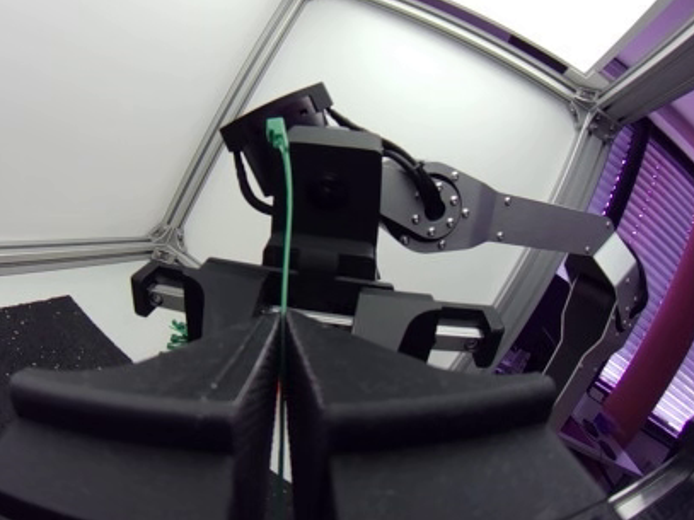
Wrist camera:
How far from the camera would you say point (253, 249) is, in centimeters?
83.1 cm.
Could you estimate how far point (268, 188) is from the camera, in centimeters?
21.3 cm.
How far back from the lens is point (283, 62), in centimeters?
77.7 cm.
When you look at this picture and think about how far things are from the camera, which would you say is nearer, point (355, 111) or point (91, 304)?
Point (91, 304).
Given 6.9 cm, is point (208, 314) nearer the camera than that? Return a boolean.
False
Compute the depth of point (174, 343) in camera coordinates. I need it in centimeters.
44.3 cm.
